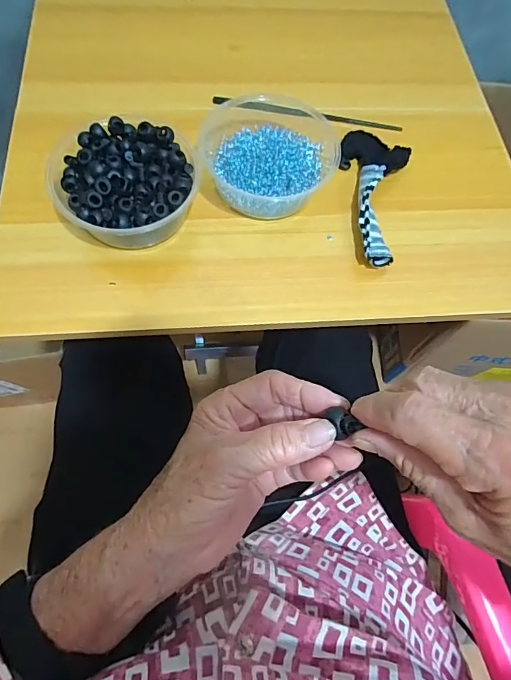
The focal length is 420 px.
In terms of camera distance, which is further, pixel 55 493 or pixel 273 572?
pixel 55 493

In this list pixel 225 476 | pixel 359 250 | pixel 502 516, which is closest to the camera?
pixel 502 516

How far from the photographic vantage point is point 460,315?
1.455 ft

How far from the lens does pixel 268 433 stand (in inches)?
8.83

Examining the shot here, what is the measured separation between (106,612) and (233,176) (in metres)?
0.40

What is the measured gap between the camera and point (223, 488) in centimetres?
21.4

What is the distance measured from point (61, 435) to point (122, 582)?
0.29m

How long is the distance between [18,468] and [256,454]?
78.2 cm

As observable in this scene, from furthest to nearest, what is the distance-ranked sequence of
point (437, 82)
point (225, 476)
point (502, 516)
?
point (437, 82), point (225, 476), point (502, 516)

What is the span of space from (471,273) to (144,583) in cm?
42.1

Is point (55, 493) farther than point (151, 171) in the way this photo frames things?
Yes

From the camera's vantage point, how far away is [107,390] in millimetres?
510

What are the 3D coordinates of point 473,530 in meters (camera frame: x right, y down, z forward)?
(0.093, 0.081, 0.179)

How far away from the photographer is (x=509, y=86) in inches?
33.88

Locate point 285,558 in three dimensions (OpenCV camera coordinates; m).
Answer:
(0.024, 0.175, 0.336)

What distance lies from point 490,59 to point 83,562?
3.471ft

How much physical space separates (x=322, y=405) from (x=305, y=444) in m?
0.03

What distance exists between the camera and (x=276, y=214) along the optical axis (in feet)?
1.47

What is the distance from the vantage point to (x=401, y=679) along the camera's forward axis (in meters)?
0.23

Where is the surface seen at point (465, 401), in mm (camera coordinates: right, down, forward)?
(88, 26, 177)

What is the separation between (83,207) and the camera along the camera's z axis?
0.40 meters

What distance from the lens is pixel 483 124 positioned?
547 mm
